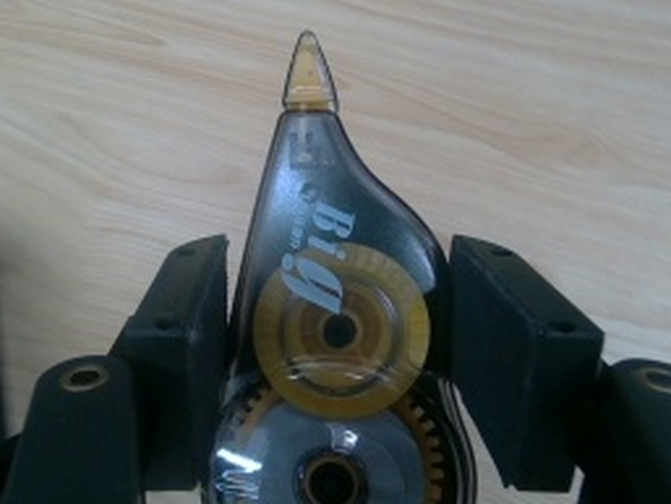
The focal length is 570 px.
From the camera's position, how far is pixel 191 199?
0.779ft

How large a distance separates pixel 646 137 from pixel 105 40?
256mm

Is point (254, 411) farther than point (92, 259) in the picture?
No

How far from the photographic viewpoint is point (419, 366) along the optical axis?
0.092 metres

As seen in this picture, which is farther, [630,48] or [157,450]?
[630,48]

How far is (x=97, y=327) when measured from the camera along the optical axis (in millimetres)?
211

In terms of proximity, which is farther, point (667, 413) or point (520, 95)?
point (520, 95)

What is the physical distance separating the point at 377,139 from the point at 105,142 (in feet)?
0.405

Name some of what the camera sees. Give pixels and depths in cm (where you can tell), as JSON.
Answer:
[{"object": "tabletop", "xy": [53, 103], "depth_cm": 26.6}, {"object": "clear correction tape roller", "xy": [330, 338]}]

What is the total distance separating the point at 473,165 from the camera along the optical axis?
241 millimetres

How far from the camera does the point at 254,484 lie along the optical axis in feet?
0.288

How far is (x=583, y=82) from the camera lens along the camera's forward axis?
0.850ft

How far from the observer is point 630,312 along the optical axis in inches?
8.28

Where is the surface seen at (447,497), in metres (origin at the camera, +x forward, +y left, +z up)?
(0.089, -0.017, -0.038)

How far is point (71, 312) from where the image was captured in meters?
0.215

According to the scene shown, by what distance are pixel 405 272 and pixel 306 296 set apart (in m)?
0.016

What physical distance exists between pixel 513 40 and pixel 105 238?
205mm

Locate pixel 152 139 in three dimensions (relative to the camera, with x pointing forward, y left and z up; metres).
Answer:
(0.253, 0.083, 0.051)
